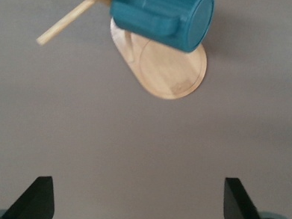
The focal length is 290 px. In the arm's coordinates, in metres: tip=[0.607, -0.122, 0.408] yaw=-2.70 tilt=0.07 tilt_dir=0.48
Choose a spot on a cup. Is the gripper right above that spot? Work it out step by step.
Cup: at (162, 8)
Where the gripper would land: (167, 98)
Offset right in the image ≈ 0.008 m
Offset up in the image ≈ 0.128 m
Image right, in the arm's axes = (cos(yaw), sin(yaw)) = (cos(-2.70), sin(-2.70)) = (-0.904, -0.427)
Image up, in the arm's axes = (-sin(yaw), cos(yaw)) = (0.427, -0.904)
Move = offset right × image right + offset up × image up = 0.008 × (-0.904, -0.427) + 0.128 × (0.427, -0.904) = (0.047, -0.119) m
New position = tip + move = (0.607, -0.122) + (0.047, -0.119) = (0.654, -0.241) m
Length of the move = √(0.047² + (-0.119)²) = 0.128 m
Lined up (within 0.02 m)? 0.128 ≥ 0.02, so no
